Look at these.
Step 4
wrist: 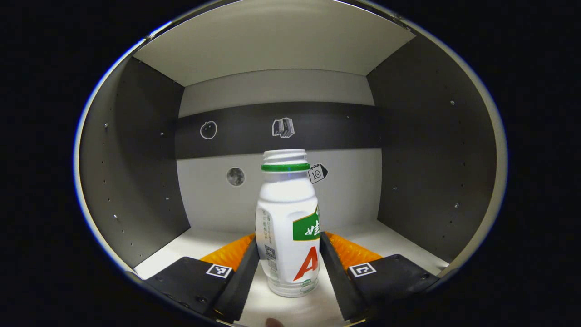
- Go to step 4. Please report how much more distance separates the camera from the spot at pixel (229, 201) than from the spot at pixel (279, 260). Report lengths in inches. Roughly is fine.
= 8
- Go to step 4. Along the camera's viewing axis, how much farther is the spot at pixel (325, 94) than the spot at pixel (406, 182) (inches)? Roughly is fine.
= 3
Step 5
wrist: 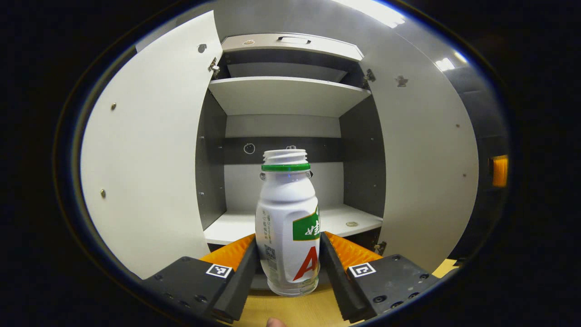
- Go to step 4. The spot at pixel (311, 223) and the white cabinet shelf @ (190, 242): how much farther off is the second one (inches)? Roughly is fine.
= 5
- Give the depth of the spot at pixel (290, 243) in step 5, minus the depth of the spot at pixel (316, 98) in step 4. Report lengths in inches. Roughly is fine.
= -8
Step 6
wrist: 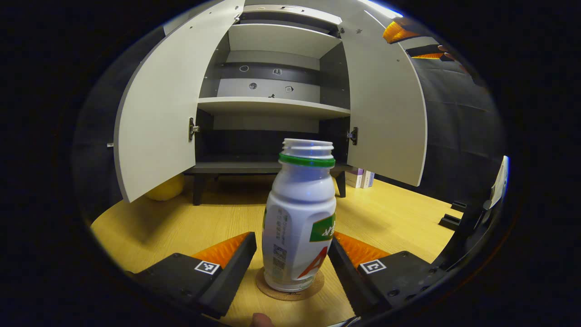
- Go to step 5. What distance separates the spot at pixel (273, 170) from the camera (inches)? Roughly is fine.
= 4
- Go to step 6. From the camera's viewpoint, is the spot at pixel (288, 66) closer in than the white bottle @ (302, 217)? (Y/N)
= N.
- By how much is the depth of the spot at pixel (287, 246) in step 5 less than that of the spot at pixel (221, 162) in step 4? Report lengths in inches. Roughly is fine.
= 8
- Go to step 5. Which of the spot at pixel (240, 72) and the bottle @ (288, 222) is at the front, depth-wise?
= bottle @ (288, 222)
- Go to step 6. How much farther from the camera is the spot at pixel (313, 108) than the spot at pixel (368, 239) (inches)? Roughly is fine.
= 5
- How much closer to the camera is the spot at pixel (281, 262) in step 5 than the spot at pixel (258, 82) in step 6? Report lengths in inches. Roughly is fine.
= 16
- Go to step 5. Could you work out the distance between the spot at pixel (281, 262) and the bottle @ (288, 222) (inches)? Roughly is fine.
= 2
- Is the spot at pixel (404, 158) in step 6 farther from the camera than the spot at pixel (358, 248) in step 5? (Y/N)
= Y.
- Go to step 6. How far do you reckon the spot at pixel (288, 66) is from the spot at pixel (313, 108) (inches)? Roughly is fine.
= 16
